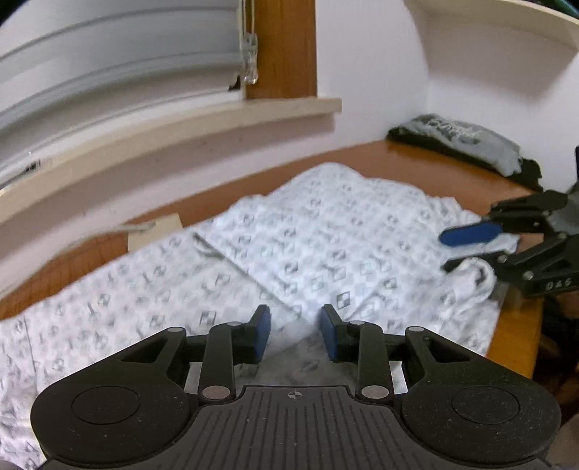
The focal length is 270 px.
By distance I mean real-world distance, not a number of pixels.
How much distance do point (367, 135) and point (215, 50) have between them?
0.419m

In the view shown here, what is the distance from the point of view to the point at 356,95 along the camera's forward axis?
1.783 feet

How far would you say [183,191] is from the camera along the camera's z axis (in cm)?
37.1

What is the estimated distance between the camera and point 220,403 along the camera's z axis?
61mm

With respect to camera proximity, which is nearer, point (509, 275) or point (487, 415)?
point (487, 415)

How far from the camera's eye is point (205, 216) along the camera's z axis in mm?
337

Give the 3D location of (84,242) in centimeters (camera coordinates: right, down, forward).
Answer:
(-27.5, -0.5, 28.2)

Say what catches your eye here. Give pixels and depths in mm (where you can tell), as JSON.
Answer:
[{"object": "beige box", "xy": [156, 231], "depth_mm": 304}, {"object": "wall shelf", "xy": [506, 13]}]

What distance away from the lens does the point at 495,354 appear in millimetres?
156

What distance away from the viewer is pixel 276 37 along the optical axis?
1.120 ft

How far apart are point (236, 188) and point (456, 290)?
337 mm

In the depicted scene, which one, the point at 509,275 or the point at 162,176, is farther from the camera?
the point at 162,176

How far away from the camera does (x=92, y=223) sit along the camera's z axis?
286 mm

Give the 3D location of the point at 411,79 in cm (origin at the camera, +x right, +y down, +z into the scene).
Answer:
(36.3, -51.5, 67.5)

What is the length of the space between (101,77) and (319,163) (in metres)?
0.410

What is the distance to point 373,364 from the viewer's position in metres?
0.078

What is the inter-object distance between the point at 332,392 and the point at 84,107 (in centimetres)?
44.2

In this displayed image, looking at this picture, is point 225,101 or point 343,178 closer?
point 343,178
